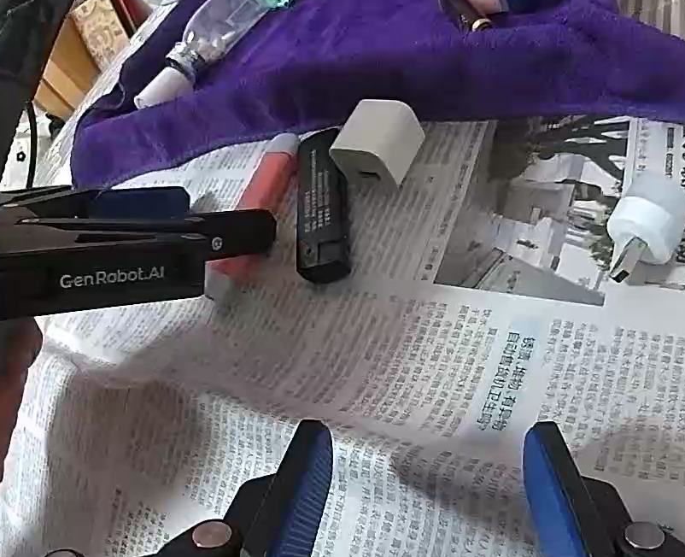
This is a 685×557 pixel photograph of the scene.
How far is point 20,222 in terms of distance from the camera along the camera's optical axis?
0.506ft

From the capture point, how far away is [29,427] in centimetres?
24.3

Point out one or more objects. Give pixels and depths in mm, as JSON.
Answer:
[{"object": "USB plug", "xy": [647, 225], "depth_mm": 135}, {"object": "newspaper", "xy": [588, 403], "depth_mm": 135}]

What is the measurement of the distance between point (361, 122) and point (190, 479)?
154mm

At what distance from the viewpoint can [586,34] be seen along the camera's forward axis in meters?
0.161

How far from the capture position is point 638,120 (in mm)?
173

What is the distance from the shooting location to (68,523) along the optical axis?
20.0 cm

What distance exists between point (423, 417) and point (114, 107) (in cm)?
31.8

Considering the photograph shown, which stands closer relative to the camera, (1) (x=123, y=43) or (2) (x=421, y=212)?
(2) (x=421, y=212)

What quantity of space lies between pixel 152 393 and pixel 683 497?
0.190 meters

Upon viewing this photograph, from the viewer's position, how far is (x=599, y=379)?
0.450 ft

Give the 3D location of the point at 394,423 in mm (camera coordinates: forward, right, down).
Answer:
(155, 15, 44)

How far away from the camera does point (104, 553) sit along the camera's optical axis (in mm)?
183

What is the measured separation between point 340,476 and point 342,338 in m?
0.054

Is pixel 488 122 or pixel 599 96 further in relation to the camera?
pixel 488 122

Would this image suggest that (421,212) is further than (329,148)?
No

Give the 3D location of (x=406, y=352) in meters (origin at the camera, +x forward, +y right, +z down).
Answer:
(0.173, 0.021, 0.025)

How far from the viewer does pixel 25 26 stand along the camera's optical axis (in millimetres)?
118
